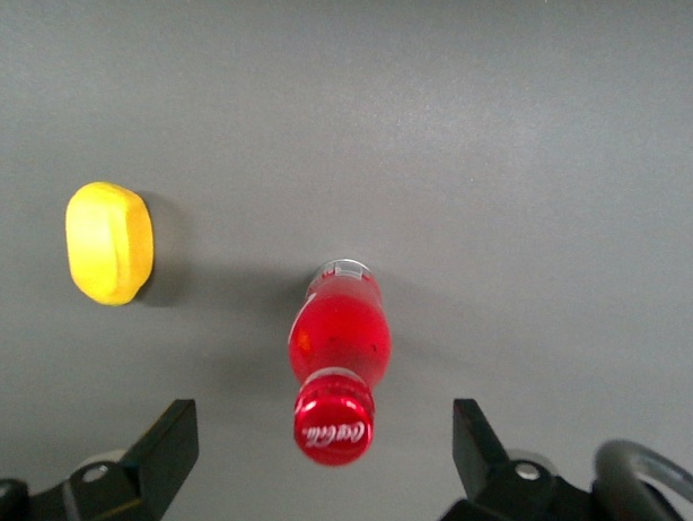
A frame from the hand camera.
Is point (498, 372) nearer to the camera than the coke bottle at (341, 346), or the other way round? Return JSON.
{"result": "coke bottle at (341, 346)"}
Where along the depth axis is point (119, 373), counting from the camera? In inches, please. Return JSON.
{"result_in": 12.7}
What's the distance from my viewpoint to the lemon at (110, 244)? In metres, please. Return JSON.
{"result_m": 0.267}
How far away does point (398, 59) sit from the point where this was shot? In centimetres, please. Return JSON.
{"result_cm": 28.8}
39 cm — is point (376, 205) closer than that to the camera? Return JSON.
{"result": true}
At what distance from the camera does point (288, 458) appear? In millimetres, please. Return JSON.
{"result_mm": 336}
